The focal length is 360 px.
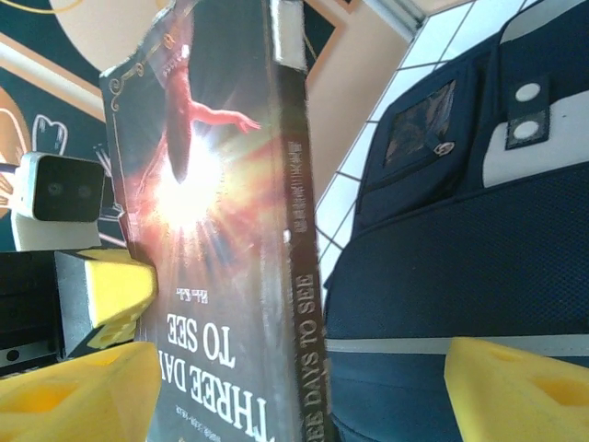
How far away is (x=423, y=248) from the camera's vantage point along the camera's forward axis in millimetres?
250

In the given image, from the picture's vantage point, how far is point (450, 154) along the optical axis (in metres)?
0.283

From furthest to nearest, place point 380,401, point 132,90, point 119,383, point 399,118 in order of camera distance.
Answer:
point 399,118 > point 380,401 > point 132,90 > point 119,383

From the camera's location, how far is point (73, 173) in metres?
0.231

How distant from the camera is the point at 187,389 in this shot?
0.156m

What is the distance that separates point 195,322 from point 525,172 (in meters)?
0.209

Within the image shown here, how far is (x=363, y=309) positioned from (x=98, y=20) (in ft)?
1.878

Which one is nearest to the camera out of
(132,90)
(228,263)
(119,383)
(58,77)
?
(119,383)

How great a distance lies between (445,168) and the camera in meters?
0.277

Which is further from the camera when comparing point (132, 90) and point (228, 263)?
point (132, 90)

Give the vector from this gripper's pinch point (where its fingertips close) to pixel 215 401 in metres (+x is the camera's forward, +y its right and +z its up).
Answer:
(0.042, -0.031, -0.032)

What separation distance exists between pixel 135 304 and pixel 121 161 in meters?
0.079

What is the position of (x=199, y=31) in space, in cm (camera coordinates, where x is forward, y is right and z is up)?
(11.8, -3.1, 6.3)

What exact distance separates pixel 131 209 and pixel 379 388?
185 millimetres

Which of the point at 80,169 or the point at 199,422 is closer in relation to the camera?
the point at 199,422

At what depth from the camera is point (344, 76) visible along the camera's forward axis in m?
0.673

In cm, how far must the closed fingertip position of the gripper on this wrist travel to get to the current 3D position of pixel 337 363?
19.0

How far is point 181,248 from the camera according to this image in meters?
0.154

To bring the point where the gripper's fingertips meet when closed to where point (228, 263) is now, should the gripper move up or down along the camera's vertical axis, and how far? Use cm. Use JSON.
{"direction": "up", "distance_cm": 2.1}

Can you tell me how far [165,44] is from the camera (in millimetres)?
139

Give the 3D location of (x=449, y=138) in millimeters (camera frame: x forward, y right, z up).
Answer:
(297, 127, 71)

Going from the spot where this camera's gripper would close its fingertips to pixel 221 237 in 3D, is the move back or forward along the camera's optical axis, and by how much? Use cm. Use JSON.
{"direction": "forward", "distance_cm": 3.1}

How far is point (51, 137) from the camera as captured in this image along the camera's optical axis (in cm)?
56.4

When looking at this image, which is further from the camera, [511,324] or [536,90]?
[536,90]

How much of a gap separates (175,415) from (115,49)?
57.5 centimetres

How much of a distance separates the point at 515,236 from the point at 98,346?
0.782 feet

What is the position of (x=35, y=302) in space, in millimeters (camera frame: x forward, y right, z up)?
(205, -148, -44)
